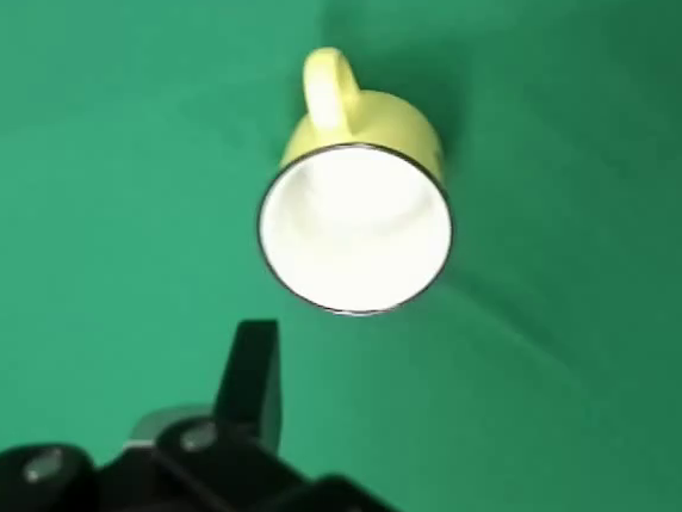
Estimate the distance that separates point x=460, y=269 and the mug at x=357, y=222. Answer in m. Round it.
0.08
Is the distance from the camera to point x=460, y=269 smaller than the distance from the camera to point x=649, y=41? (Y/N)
N
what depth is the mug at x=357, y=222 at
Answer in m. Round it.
0.48
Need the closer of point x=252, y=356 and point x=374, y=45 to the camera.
point x=252, y=356
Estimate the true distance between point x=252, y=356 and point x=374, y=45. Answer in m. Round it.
0.34
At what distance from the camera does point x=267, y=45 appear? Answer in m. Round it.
0.46
